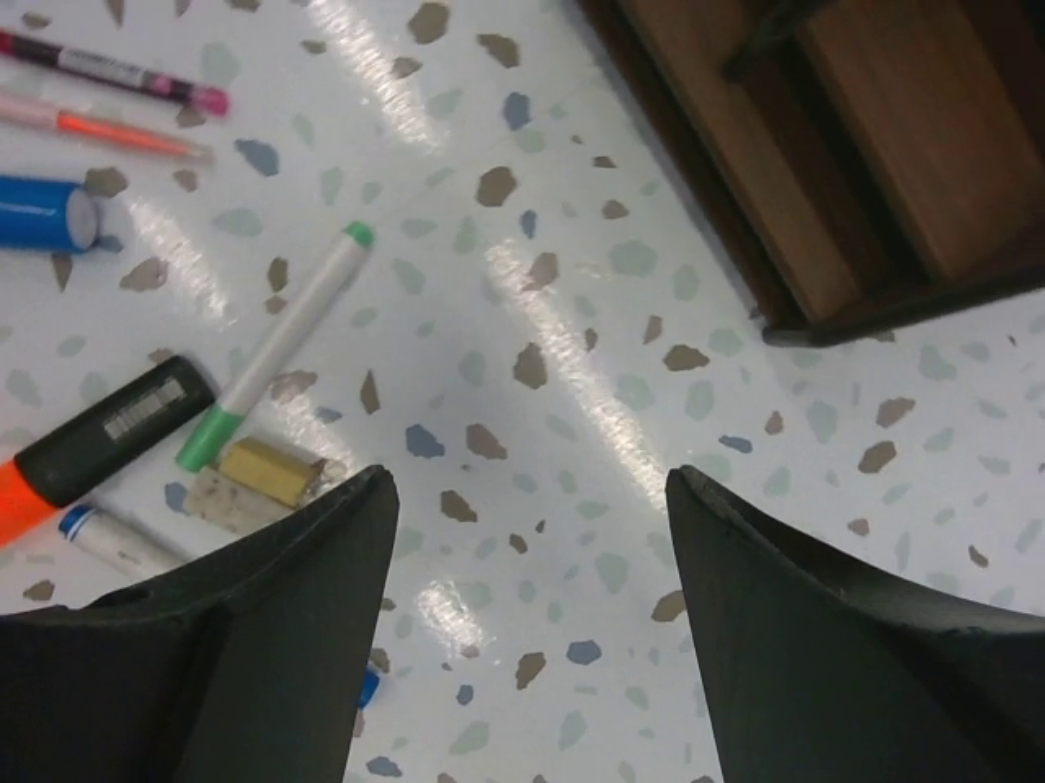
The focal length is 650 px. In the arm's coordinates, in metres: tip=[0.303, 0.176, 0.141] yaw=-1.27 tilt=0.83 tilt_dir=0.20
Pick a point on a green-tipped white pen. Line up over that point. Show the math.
Green-tipped white pen: at (346, 256)
Spot straight below the gripper: (496, 427)
Gap right in the image ~ -0.061 m
Gap up in the image ~ 0.070 m
Image right, in the arm's axes = (cos(yaw), sin(yaw)) = (cos(-1.27), sin(-1.27)) = (0.296, -0.955)
Image up, in the arm's axes = (-sin(yaw), cos(yaw)) = (0.955, 0.296)
Move = gap right * image right + gap up * image up = -0.061 * (0.296, -0.955) + 0.070 * (0.955, 0.296) = (0.049, 0.079) m
New position = tip + move = (0.303, 0.176) + (0.049, 0.079) = (0.352, 0.255) m
Distance to move = sqrt(0.049**2 + 0.079**2) = 0.093 m
Already lined up (within 0.02 m)? 0.093 >= 0.02, so no
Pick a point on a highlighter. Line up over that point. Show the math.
Highlighter: at (95, 444)
Spot straight below the gripper: (496, 427)
Gap right in the image ~ -0.157 m
Gap up in the image ~ -0.005 m
Image right, in the arm's axes = (cos(yaw), sin(yaw)) = (cos(-1.27), sin(-1.27)) = (0.296, -0.955)
Image up, in the arm's axes = (-sin(yaw), cos(yaw)) = (0.955, 0.296)
Move = gap right * image right + gap up * image up = -0.157 * (0.296, -0.955) + (-0.005) * (0.955, 0.296) = (-0.051, 0.148) m
New position = tip + move = (0.303, 0.176) + (-0.051, 0.148) = (0.252, 0.324) m
Distance to move = sqrt((-0.051)**2 + 0.148**2) = 0.157 m
Already lined up (within 0.02 m)? 0.157 >= 0.02, so no
